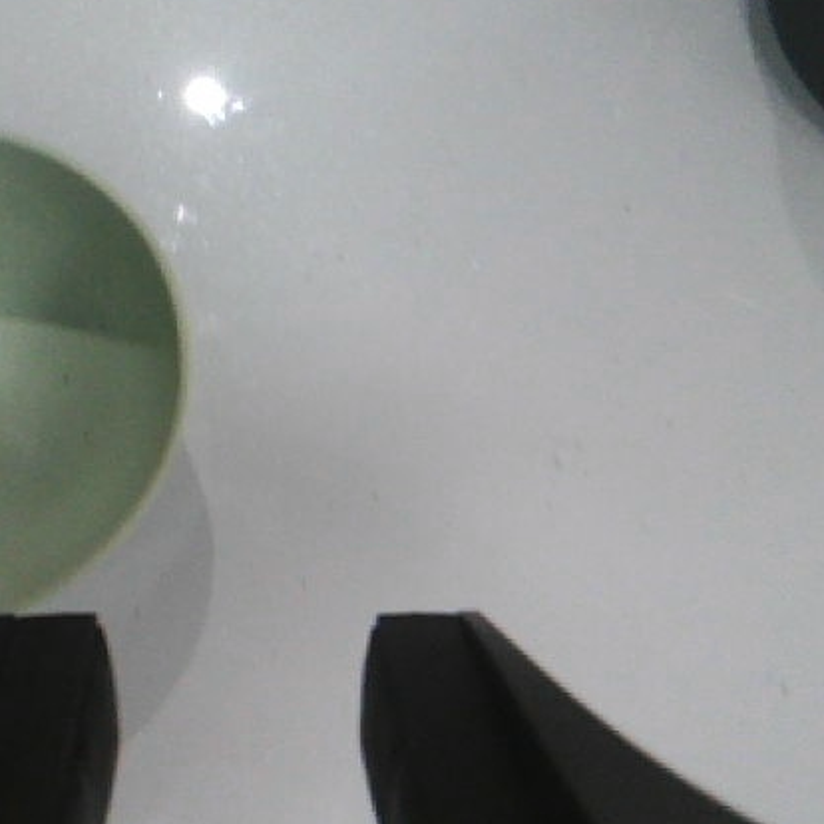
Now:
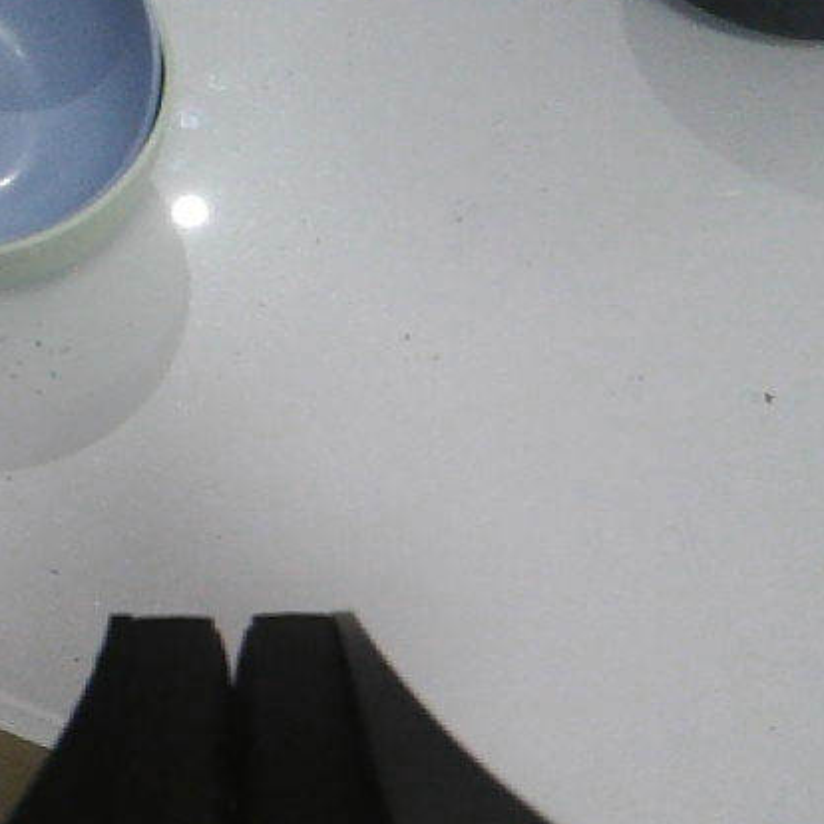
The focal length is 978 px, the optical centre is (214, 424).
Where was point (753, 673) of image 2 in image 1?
out of view
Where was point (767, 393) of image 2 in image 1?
out of view
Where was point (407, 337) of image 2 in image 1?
hidden
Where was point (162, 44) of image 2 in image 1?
[176, 314]
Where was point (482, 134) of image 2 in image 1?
[589, 343]
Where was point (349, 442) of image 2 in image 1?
hidden
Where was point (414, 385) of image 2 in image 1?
hidden
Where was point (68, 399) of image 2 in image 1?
hidden
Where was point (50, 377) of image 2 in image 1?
hidden
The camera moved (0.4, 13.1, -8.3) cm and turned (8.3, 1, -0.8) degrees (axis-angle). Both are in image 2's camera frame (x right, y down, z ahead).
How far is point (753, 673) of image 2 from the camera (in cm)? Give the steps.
In image 1: out of view, so can't triangulate
Depth ≈ 30.7 cm
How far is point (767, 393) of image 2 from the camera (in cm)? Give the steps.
In image 1: out of view, so can't triangulate
Depth ≈ 34.0 cm
